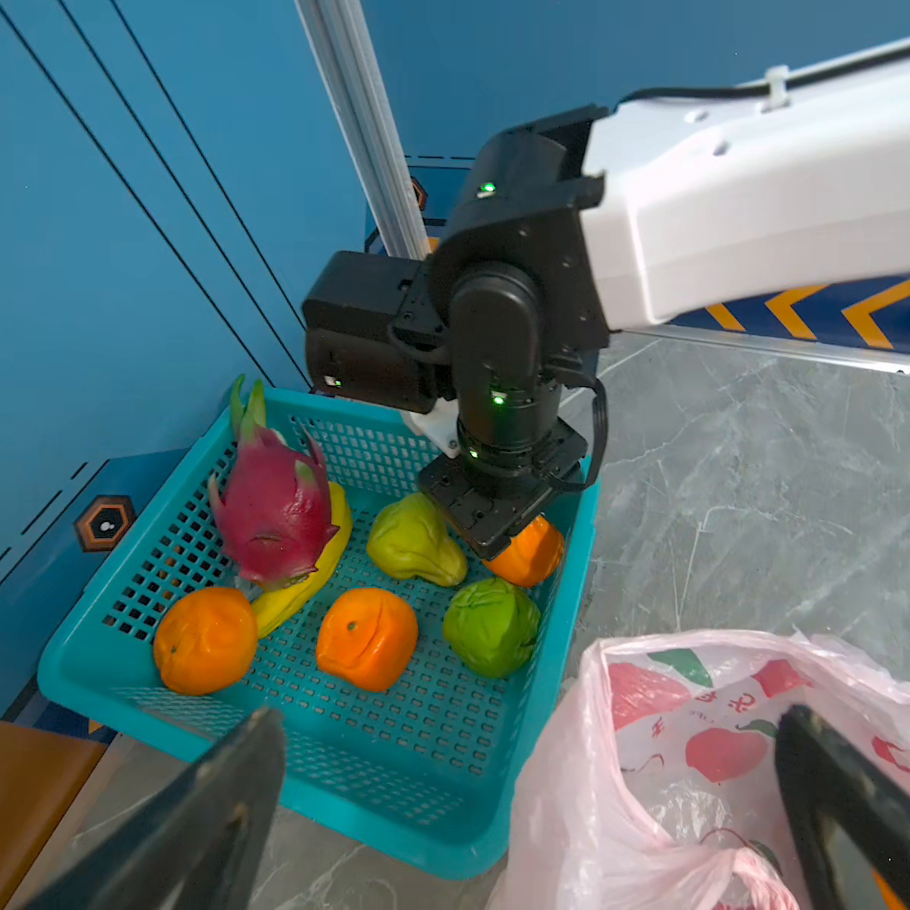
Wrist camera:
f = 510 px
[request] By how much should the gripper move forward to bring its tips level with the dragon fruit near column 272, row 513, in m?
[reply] 0.273 metres
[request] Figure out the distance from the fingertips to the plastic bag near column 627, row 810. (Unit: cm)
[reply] 13.1 centimetres
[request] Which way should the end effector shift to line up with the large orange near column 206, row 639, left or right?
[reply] Left
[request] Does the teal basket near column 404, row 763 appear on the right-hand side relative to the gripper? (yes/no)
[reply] No
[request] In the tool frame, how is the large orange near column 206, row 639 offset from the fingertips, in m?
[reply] 0.244 metres left, 0.211 metres down and 0.229 metres forward
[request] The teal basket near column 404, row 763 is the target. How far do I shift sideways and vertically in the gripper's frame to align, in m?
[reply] 0.091 metres left and 0.282 metres down
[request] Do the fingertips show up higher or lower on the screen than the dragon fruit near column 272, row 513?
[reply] Lower
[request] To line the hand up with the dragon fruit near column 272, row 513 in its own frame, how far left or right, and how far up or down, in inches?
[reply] 7.7 inches left and 5.2 inches down
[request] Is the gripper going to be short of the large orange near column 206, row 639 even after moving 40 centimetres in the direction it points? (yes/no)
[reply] No
